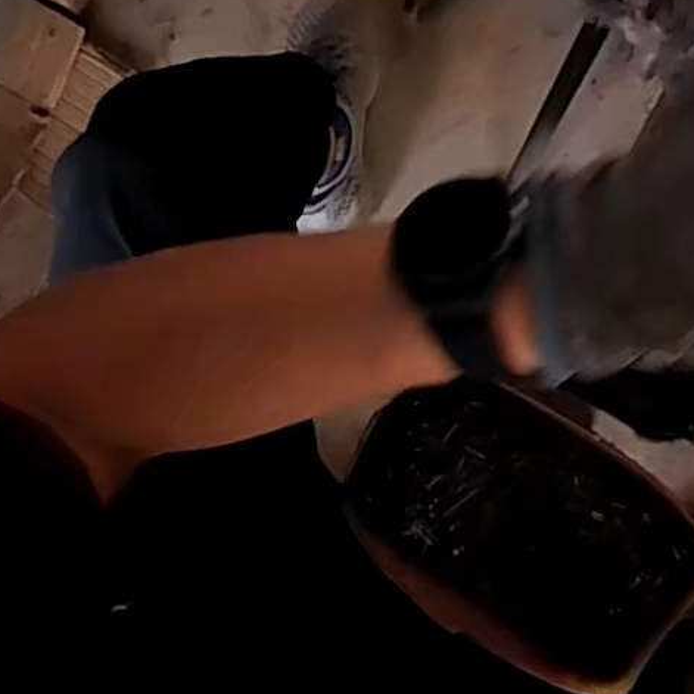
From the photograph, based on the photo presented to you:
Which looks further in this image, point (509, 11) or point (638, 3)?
point (509, 11)

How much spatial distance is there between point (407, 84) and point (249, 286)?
0.670 meters

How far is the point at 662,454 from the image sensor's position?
888 millimetres

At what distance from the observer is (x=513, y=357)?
0.906 ft

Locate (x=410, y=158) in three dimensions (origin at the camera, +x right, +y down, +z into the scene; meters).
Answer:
(0.072, -0.212, 0.923)

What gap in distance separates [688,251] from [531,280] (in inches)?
2.02

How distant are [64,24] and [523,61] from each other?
51.5 cm

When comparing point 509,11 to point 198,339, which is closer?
point 198,339

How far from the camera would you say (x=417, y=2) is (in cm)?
90.3

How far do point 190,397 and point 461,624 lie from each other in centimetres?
24.5

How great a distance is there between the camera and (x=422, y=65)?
912 millimetres

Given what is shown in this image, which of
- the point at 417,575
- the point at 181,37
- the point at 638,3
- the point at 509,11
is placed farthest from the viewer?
the point at 181,37

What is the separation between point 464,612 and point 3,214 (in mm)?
765

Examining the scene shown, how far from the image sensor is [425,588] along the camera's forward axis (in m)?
0.482

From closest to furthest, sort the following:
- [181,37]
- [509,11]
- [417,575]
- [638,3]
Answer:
[638,3] → [417,575] → [509,11] → [181,37]

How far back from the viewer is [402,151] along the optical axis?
3.041 feet

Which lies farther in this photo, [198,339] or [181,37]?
[181,37]

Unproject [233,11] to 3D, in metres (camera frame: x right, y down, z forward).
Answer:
(-0.130, -0.388, 0.961)

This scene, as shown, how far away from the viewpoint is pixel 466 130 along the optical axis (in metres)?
0.900

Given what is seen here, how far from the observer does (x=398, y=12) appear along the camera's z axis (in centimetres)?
90.6

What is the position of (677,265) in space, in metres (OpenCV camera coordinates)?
(0.093, -0.023, 0.228)

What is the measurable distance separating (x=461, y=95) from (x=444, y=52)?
0.167ft

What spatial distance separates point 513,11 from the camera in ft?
2.785
